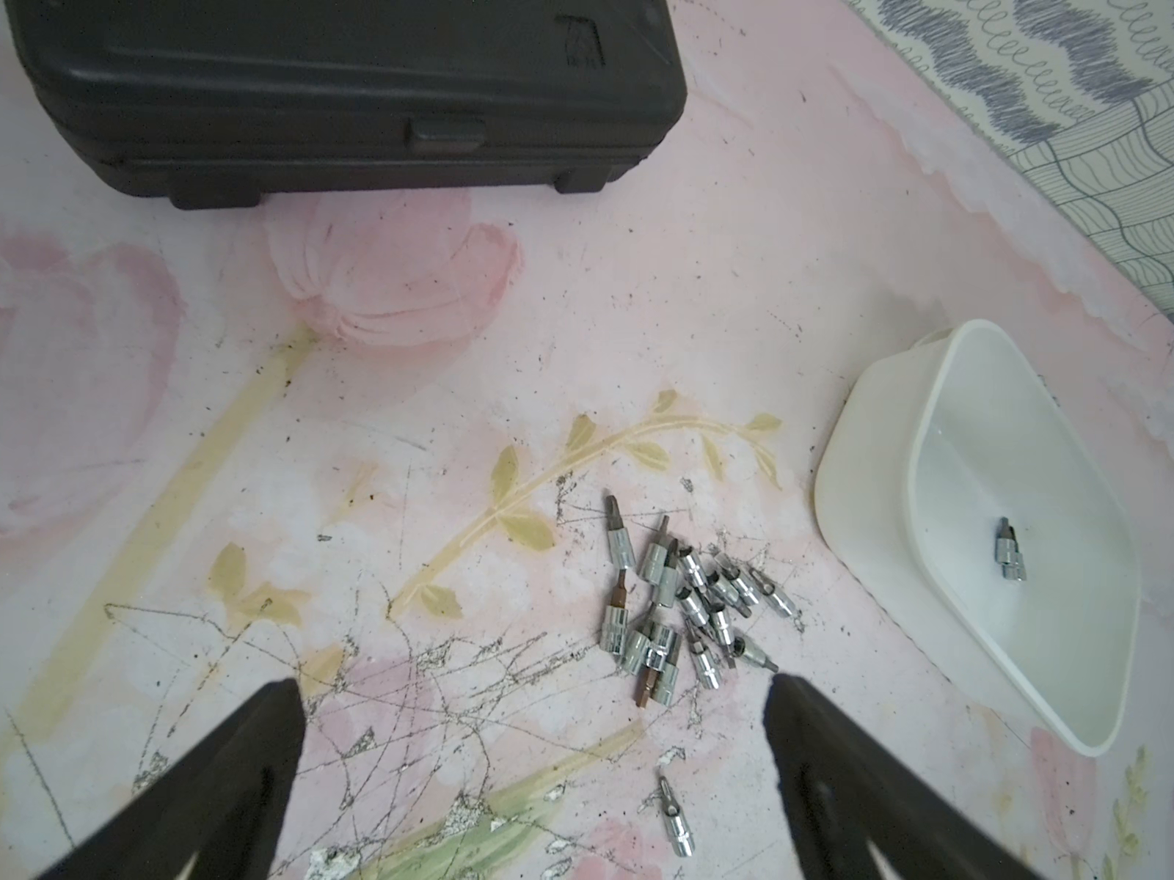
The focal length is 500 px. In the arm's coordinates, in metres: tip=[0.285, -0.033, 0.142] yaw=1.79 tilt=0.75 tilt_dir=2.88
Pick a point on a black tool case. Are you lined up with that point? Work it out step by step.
Black tool case: at (213, 102)
Going straight down, the gripper lands at: (416, 611)
Offset right in the image ≈ -0.077 m
Offset up in the image ≈ 0.146 m
Image right, in the arm's axes = (cos(yaw), sin(yaw)) = (cos(1.79), sin(1.79)) = (-0.217, 0.976)
Image up, in the arm's axes = (-sin(yaw), cos(yaw)) = (-0.976, -0.217)
Move = offset right × image right + offset up × image up = -0.077 × (-0.217, 0.976) + 0.146 × (-0.976, -0.217) = (-0.126, -0.107) m
Goal = tip + move = (0.285, -0.033) + (-0.126, -0.107) = (0.159, -0.140) m
Distance to move = √((-0.126)² + (-0.107)²) = 0.165 m
Lined up (within 0.02 m)? 0.165 ≥ 0.02, so no
